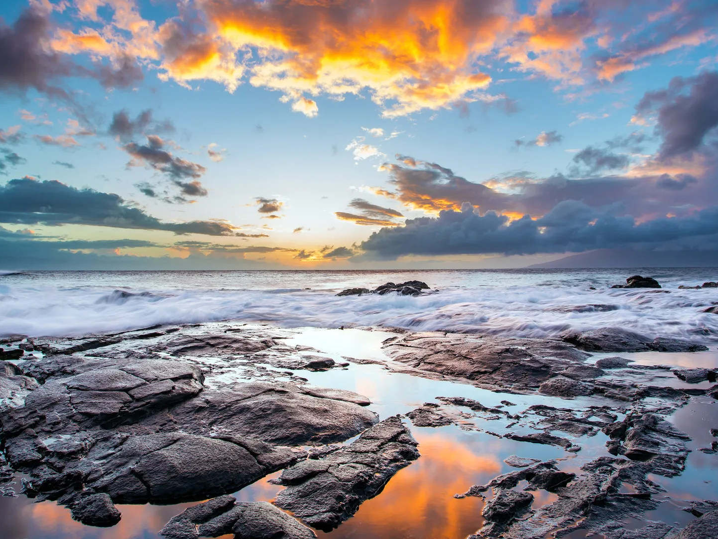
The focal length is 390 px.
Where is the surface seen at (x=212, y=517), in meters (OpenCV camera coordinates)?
(-1.02, 1.72, 2.71)

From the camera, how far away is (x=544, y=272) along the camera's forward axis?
7707 centimetres

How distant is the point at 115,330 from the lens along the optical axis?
11179 millimetres

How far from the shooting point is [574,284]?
107 feet

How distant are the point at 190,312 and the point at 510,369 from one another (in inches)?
441

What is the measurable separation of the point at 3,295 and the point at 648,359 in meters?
24.5

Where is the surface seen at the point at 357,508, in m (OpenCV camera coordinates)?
(-0.02, 1.75, 2.86)

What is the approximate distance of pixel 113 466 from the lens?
3.28m

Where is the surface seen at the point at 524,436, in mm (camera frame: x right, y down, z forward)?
(1685, 1705, 4044)

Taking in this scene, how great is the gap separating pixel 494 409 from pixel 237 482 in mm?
3134

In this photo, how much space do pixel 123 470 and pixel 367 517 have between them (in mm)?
2054

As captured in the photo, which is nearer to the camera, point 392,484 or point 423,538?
point 423,538

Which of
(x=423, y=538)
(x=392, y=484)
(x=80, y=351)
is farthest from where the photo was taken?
(x=80, y=351)

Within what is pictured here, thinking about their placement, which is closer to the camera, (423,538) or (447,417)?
(423,538)

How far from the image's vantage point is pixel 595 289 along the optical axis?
81.5 feet

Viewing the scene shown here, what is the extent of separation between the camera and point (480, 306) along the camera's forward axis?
14.0 m

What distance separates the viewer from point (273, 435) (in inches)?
156

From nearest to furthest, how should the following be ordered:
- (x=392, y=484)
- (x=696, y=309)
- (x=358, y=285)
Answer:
(x=392, y=484) < (x=696, y=309) < (x=358, y=285)

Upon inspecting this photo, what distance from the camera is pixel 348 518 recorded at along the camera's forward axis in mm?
2758

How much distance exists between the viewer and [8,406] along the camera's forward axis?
4588mm

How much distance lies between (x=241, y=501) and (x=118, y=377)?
3302mm

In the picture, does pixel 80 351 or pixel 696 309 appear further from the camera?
pixel 696 309

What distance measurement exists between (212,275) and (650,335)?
6861cm
